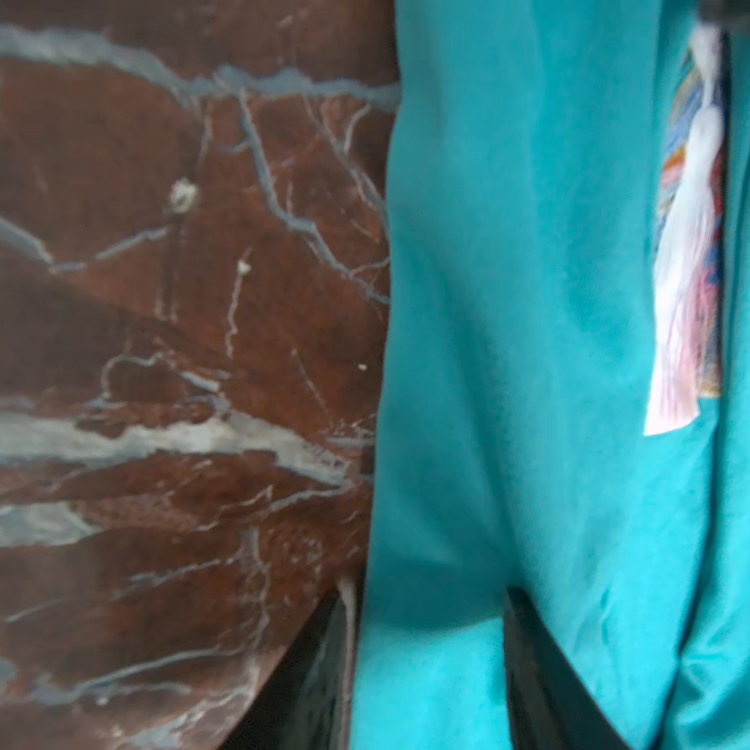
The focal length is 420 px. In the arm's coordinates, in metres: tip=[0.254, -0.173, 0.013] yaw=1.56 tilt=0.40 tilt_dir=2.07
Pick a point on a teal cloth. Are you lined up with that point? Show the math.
Teal cloth: at (695, 548)
Where the gripper would land: (414, 609)
Gap right in the image ≈ 0.088 m
Gap up in the image ≈ -0.006 m (as if seen from straight overhead; perspective puts the point's pixel above the landing spot)
Image right, in the arm's axes = (cos(yaw), sin(yaw)) = (cos(1.56), sin(1.56)) = (0.011, 1.000)
Image up, in the arm's axes = (-sin(yaw), cos(yaw)) = (-1.000, 0.011)
Move = gap right * image right + gap up * image up = 0.088 * (0.011, 1.000) + (-0.006) * (-1.000, 0.011) = (0.007, 0.088) m
New position = tip + move = (0.254, -0.173) + (0.007, 0.088) = (0.261, -0.085) m
Length of the move = sqrt(0.007^2 + 0.088^2) = 0.088 m
Lined up (within 0.02 m)? 0.088 >= 0.02, so no
